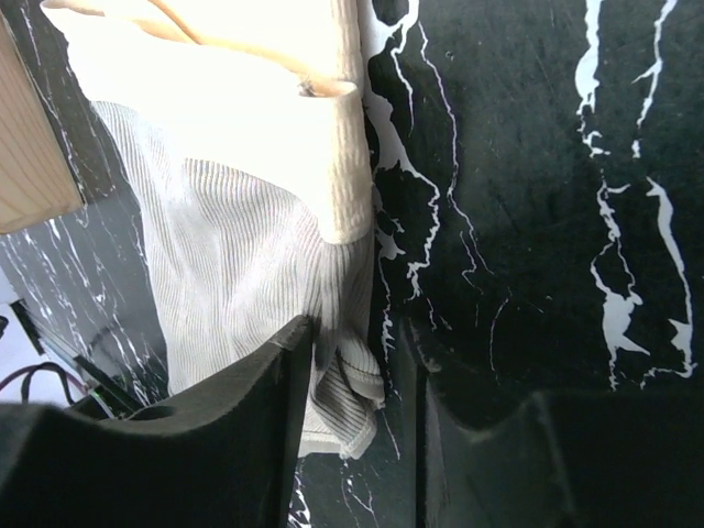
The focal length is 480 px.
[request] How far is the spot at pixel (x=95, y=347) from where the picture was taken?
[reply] 49.8 cm
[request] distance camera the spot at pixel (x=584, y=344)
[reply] 11.2 cm
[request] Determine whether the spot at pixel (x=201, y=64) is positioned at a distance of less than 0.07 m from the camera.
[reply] No
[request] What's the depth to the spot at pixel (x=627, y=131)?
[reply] 8.6 cm
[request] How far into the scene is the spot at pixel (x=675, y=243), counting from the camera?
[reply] 8.8 cm
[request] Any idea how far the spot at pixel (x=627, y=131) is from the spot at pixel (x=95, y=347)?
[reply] 52.9 cm
